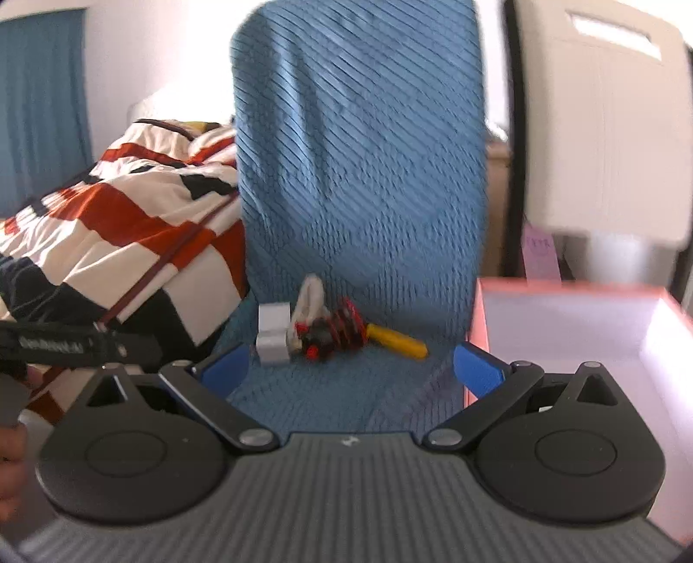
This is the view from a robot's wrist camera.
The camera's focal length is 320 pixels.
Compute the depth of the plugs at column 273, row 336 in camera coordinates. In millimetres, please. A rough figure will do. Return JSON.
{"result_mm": 413}
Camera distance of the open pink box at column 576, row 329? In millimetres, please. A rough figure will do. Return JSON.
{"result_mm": 330}
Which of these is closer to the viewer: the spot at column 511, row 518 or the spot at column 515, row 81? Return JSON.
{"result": "spot at column 511, row 518"}
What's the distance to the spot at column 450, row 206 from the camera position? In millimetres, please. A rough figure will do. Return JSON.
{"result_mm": 341}
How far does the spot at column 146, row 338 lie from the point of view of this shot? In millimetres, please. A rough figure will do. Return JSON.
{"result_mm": 328}
